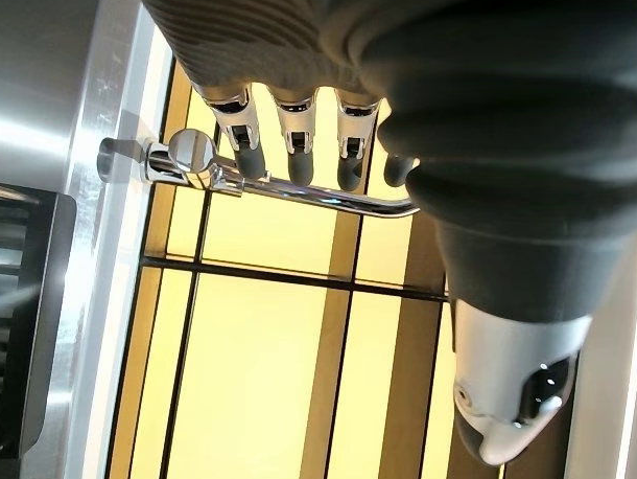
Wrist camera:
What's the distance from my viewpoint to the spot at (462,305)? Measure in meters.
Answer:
0.075 meters
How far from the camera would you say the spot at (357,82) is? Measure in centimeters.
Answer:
9.1 centimeters
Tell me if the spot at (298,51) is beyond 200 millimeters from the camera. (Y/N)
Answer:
N
